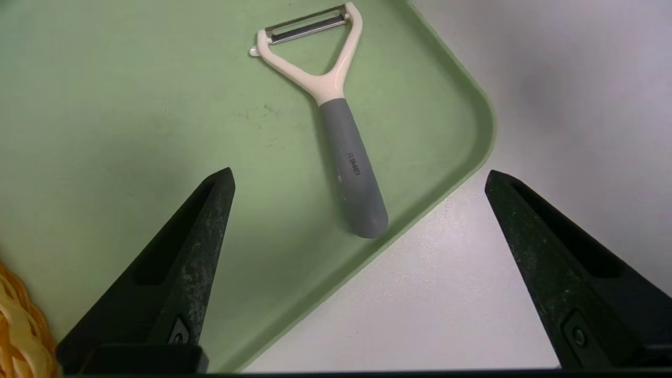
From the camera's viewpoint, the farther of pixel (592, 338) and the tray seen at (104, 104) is the tray seen at (104, 104).
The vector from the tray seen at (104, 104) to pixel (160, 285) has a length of 19.3 centimetres.
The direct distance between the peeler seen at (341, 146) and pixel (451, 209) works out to 8.4 centimetres.
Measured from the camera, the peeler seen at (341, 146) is 20.0 centimetres away.
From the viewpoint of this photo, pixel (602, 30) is 22.4 centimetres away.
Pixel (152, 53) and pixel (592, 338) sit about 25.3 centimetres from each other.
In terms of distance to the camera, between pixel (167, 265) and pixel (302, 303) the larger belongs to pixel (302, 303).
